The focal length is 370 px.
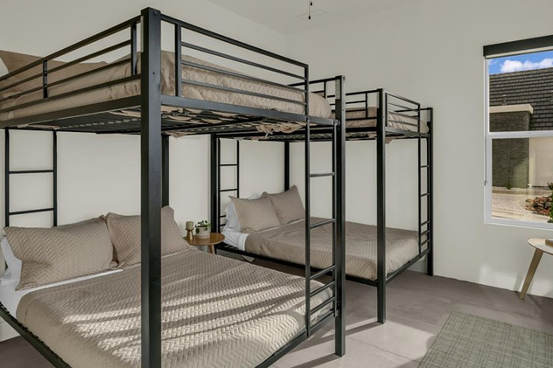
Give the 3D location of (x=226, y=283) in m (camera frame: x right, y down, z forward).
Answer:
(-0.34, 0.66, 2.56)

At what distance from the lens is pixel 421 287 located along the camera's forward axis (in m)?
3.77

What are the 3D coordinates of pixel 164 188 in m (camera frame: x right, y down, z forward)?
(-1.08, 0.03, 3.59)

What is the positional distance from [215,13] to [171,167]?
184 cm

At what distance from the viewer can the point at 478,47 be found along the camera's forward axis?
3620mm

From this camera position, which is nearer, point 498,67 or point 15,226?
point 15,226

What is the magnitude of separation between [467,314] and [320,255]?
4.20 feet

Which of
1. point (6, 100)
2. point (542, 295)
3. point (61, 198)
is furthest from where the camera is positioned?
point (542, 295)

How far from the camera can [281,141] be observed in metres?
4.44

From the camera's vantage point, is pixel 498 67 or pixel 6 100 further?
pixel 498 67

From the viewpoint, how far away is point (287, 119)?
2036mm

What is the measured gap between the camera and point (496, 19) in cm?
350

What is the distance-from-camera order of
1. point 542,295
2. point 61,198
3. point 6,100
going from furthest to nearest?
point 542,295 > point 61,198 > point 6,100

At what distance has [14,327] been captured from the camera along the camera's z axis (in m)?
2.30

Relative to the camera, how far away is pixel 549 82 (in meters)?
3.39

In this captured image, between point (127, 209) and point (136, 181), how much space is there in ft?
0.86

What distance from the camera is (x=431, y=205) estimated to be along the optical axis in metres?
4.00

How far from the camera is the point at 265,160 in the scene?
4.82m

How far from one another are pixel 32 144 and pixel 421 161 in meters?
3.66

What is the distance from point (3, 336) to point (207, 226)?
1.73 meters

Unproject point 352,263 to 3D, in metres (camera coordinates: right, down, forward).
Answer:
(0.64, 0.65, 3.16)

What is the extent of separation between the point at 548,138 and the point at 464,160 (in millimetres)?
745

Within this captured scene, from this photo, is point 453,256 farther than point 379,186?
Yes
